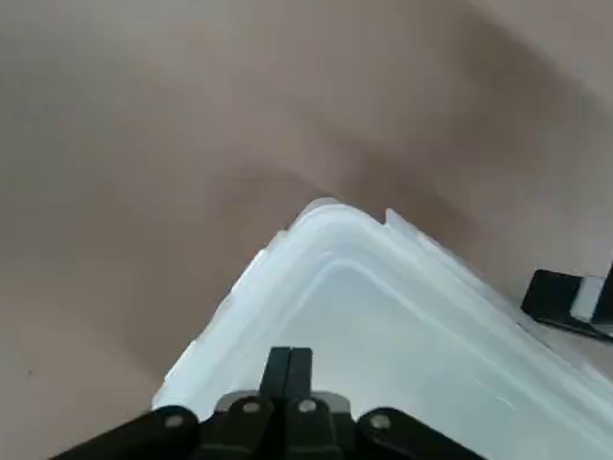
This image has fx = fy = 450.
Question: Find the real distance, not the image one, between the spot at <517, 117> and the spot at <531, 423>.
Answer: Looks like 0.187 m.

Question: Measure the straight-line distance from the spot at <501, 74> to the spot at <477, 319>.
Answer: roughly 0.173 m

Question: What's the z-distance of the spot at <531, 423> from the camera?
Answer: Looks like 0.165 m.

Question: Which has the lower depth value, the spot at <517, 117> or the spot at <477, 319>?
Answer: That's the spot at <477, 319>.

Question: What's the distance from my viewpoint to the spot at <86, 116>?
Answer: It's roughly 0.276 m from the lens.

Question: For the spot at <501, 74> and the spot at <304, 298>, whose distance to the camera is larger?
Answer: The spot at <501, 74>, it's more distant.

